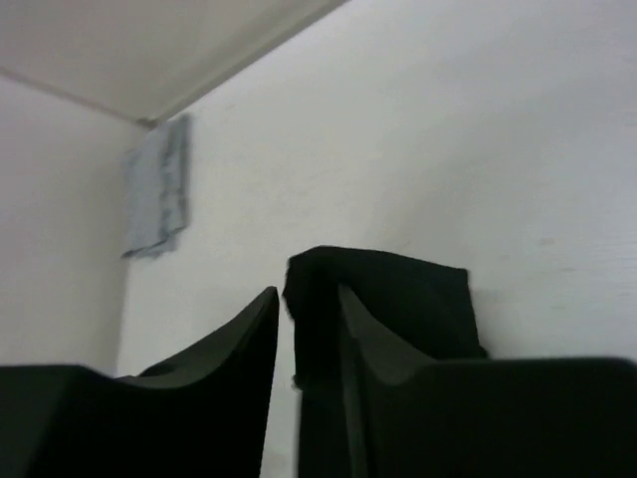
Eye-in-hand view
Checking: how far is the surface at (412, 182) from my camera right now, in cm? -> 31.7
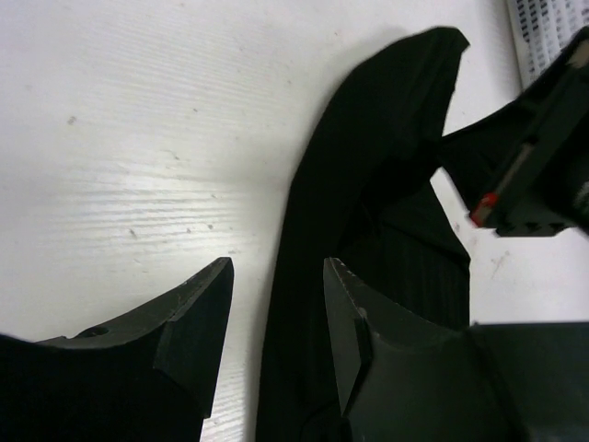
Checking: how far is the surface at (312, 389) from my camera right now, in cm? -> 22.5
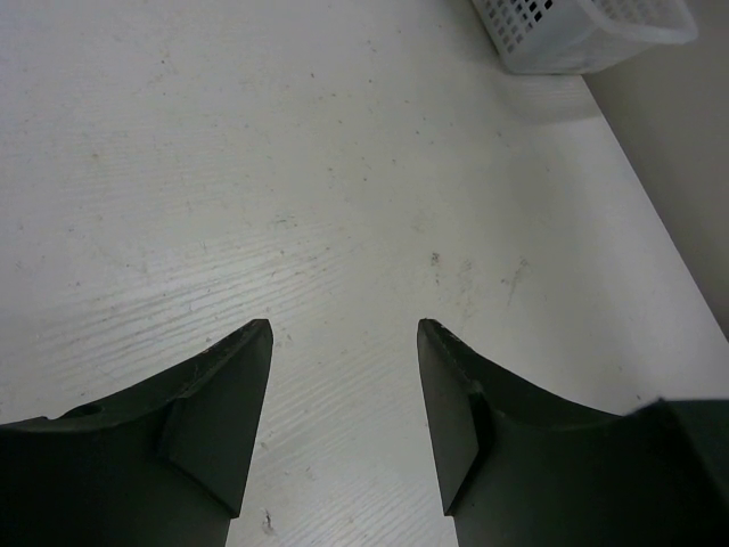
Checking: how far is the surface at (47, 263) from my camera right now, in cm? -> 20.0
